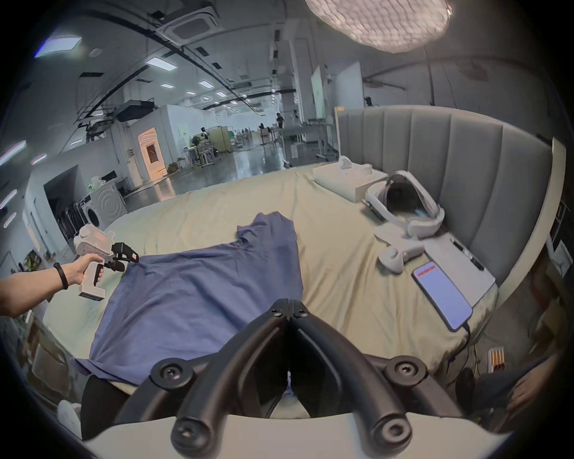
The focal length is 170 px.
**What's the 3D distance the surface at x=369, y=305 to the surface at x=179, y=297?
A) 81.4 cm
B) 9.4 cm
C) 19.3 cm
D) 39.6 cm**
D

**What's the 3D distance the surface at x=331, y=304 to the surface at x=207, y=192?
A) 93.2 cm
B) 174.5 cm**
A

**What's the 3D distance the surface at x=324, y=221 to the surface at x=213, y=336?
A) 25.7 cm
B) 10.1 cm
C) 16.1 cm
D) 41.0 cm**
D

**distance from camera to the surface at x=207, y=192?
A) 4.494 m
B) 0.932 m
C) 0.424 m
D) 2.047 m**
B

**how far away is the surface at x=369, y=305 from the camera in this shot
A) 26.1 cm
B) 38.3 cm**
A

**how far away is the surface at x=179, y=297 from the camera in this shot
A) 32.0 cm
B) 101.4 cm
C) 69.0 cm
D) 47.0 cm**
A

